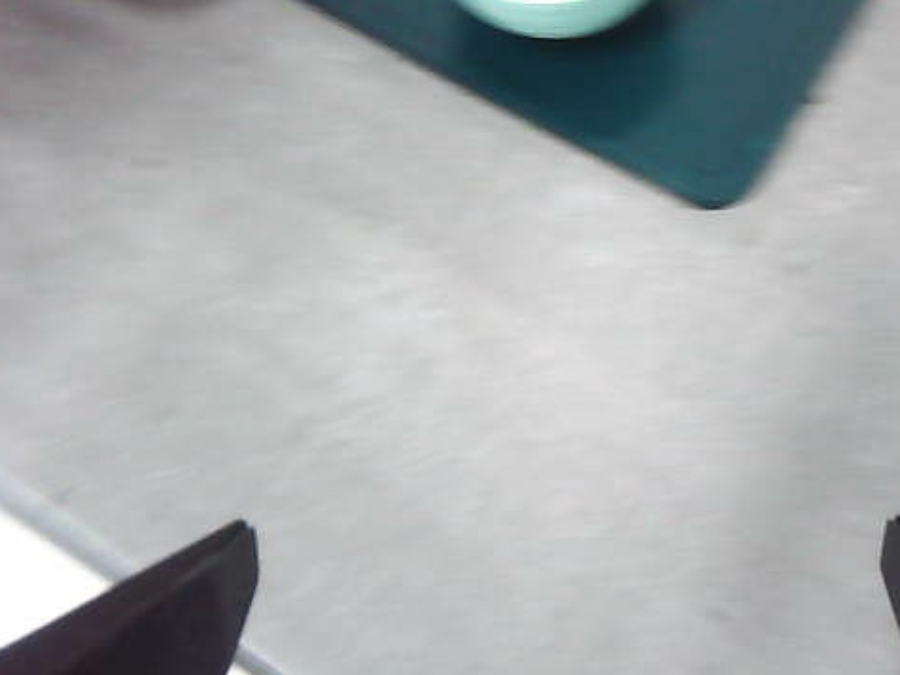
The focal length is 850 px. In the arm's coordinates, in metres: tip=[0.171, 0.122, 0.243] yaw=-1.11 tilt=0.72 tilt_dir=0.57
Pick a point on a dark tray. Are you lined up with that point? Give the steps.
Dark tray: pixel (687, 97)
Where the gripper would land if it went straight down: (620, 611)
Offset right in the image ≈ 0.034 m
Offset up in the image ≈ 0.229 m
Image right, in the arm's axes = (cos(yaw), sin(yaw)) = (cos(-1.11), sin(-1.11)) = (0.445, -0.896)
Image up, in the arm's axes = (-sin(yaw), cos(yaw)) = (0.896, 0.445)
Move = offset right · image right + offset up · image up = 0.034 · (0.445, -0.896) + 0.229 · (0.896, 0.445) = (0.220, 0.071) m
Target = tip + move = (0.171, 0.122) + (0.220, 0.071) = (0.391, 0.193) m
Distance to move = √(0.220² + 0.071²) = 0.231 m
Lined up (within 0.02 m)? 0.231 ≥ 0.02, so no
